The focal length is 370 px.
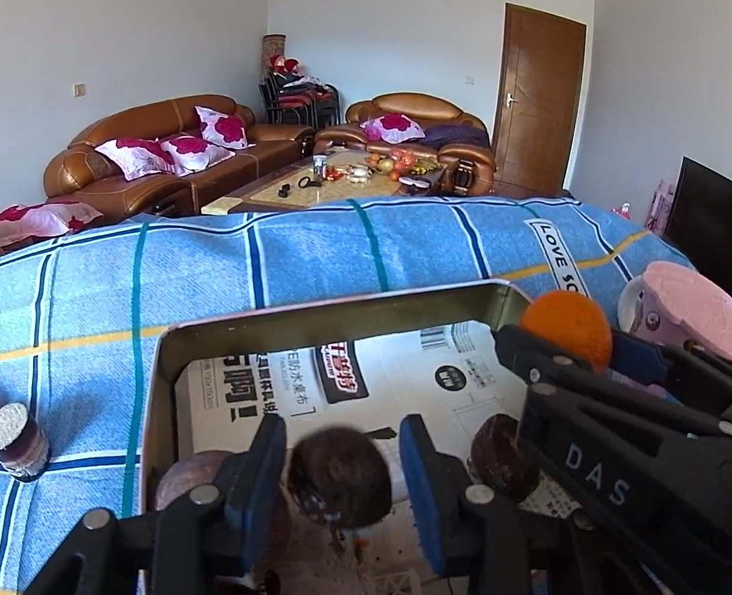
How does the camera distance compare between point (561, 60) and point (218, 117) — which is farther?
point (561, 60)

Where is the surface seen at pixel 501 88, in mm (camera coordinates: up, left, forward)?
(2240, -1460, 3299)

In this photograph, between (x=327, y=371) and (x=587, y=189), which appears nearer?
(x=327, y=371)

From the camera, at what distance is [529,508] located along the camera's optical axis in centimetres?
13.7

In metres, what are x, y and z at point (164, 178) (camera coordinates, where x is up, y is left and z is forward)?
(0.650, 1.038, 1.668)

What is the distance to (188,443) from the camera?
0.153 m

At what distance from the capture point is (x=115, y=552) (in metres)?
0.046

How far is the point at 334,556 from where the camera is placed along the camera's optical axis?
118mm

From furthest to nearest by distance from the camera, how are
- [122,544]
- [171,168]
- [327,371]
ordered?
[171,168]
[327,371]
[122,544]

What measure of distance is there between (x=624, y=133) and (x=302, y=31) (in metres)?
3.409

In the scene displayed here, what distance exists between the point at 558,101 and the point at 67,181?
14.305ft

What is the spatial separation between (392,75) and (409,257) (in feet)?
13.094

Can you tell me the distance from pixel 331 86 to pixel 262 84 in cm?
76.0

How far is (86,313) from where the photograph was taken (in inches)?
7.17

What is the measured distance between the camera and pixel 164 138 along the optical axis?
2.117 metres

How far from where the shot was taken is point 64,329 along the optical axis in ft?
0.572

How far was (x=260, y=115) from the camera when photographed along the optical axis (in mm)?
3537

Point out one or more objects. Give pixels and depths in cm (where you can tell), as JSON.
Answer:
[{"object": "metal tray", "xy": [328, 311], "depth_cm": 19.1}, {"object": "cork-topped jar", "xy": [17, 441]}, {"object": "dark brown fruit", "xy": [340, 484], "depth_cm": 8.8}]
